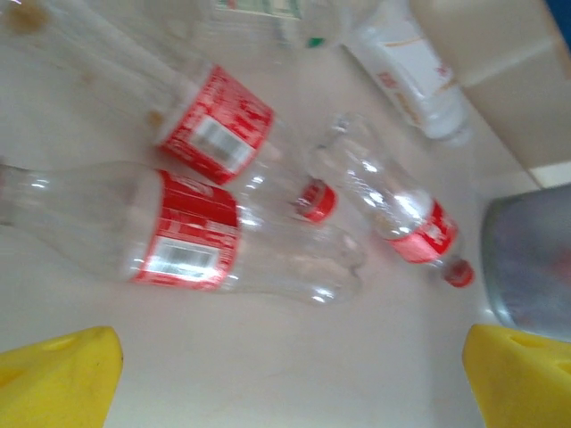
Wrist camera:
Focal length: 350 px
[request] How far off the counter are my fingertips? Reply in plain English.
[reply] The drop is 15.0 cm.
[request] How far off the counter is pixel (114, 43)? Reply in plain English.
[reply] Its height is 0.0 cm.
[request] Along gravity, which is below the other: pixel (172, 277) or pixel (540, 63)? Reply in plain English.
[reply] Pixel (172, 277) is lower.
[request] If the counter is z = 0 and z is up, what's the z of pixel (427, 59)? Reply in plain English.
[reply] It's 6.4 cm up.
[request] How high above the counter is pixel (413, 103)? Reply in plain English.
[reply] Its height is 3.5 cm.
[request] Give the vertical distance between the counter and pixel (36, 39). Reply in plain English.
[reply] It's 0.0 cm up.
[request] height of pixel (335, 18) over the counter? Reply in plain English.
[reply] Its height is 4.4 cm.
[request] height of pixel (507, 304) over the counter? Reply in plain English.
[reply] It's 2.1 cm up.
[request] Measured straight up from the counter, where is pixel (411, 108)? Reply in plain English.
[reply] Its height is 3.0 cm.
